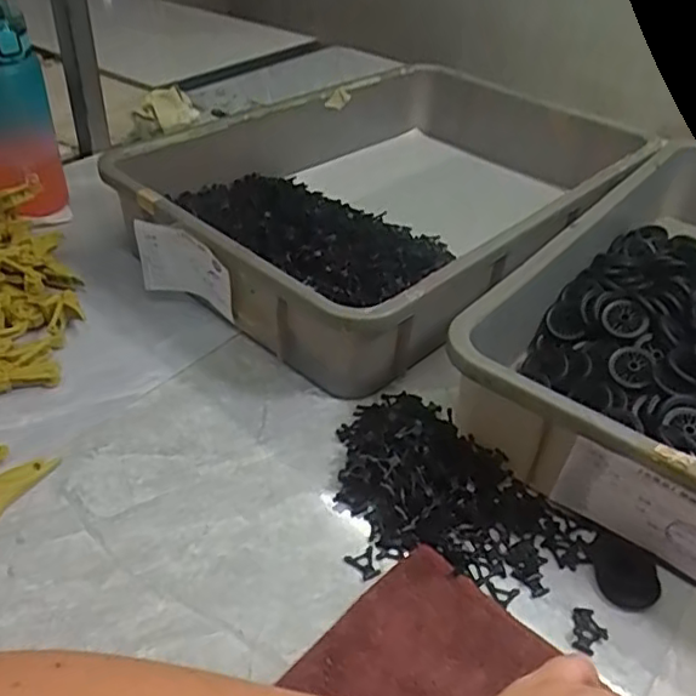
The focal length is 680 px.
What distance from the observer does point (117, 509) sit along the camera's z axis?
0.464m

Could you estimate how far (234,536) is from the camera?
451mm

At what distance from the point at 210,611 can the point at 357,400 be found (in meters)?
0.206

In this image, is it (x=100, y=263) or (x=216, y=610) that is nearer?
(x=216, y=610)

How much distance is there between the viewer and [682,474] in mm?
390

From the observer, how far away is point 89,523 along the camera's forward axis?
45.4 cm

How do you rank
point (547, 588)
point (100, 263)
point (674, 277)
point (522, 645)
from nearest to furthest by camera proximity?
1. point (522, 645)
2. point (547, 588)
3. point (674, 277)
4. point (100, 263)

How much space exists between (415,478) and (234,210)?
1.244ft

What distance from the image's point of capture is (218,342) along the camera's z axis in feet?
2.006

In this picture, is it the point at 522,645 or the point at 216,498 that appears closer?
the point at 522,645

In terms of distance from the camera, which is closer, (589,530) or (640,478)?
(640,478)

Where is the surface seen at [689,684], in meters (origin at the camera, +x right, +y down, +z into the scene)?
(0.195, 0.192, 0.392)

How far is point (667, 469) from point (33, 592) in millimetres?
380

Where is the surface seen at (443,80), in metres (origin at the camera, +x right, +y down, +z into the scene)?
(0.127, -0.356, 0.911)

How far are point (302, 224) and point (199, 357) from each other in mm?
201

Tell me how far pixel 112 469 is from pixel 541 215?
420mm

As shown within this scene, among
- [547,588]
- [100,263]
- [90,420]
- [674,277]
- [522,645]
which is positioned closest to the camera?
[522,645]

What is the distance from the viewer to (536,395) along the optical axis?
430mm

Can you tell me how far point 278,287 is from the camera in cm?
52.7

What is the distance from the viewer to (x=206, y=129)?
742 mm

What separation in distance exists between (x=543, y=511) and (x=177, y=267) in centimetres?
37.2

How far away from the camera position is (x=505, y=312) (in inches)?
20.26

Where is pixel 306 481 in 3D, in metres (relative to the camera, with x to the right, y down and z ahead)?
(-0.030, 0.096, 0.490)
